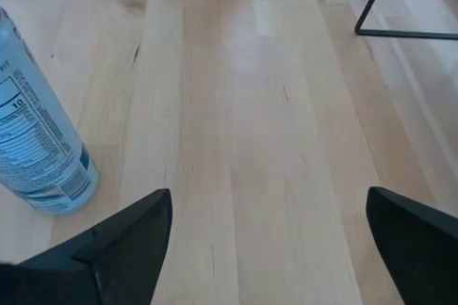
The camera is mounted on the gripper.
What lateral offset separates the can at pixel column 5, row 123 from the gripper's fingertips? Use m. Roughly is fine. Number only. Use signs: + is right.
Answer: -0.12
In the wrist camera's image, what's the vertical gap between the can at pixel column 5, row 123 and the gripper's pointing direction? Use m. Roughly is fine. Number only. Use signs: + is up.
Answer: 0.02
